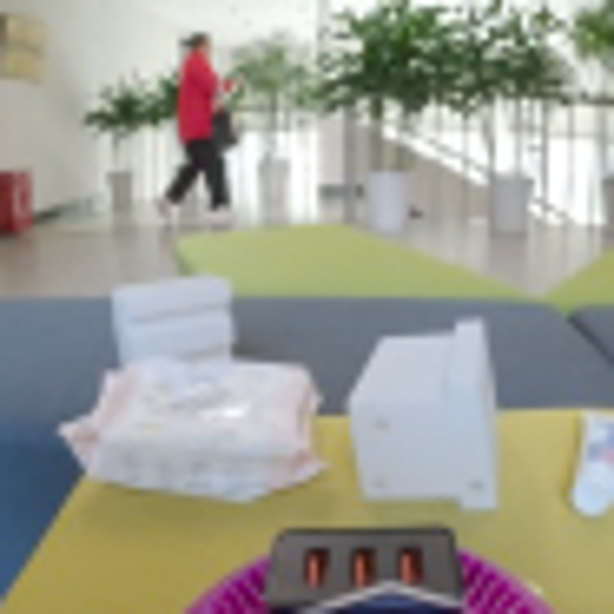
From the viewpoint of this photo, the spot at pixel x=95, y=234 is 15.2ft away.
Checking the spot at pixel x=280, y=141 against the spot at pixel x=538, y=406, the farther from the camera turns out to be the spot at pixel x=280, y=141.
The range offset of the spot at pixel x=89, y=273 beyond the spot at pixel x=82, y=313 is 7.9ft.
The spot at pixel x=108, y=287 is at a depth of 9.6ft.
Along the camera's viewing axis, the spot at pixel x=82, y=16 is 18.4ft out.
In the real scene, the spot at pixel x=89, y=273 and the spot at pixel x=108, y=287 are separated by 1.4ft, point to point.
